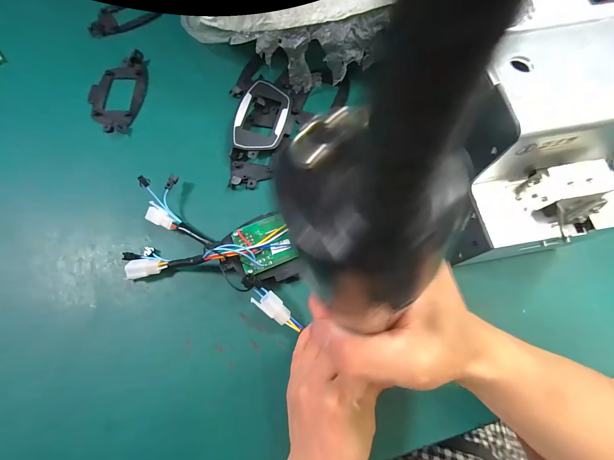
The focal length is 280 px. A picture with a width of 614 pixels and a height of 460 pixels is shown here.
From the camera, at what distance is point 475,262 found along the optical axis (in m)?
0.292

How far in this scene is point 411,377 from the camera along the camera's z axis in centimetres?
11.5

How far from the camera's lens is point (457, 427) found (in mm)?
240

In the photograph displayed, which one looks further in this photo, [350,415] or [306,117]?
[306,117]

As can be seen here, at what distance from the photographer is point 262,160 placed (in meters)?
0.334

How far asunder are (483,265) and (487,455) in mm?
261

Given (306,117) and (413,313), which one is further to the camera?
(306,117)

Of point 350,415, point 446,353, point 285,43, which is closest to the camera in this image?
point 446,353

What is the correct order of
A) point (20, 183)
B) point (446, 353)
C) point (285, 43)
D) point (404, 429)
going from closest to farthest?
point (446, 353) → point (404, 429) → point (285, 43) → point (20, 183)

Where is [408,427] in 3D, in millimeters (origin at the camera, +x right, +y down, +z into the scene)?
(87, 169, 238)

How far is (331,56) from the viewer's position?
31.5 cm

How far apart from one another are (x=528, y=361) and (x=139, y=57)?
0.518 m

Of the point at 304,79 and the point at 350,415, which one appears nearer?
the point at 350,415

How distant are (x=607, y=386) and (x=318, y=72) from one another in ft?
1.304

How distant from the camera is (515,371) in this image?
153 millimetres

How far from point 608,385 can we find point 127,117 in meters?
0.515

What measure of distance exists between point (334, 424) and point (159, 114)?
388 mm

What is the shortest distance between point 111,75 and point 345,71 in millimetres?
316

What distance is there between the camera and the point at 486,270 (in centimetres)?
29.0

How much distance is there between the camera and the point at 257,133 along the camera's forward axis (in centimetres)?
33.4

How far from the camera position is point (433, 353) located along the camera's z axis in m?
0.119

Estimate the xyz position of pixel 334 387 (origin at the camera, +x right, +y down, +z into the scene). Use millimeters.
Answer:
(19, 108, 192)

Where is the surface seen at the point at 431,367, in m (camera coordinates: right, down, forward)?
(0.052, 0.058, 0.117)
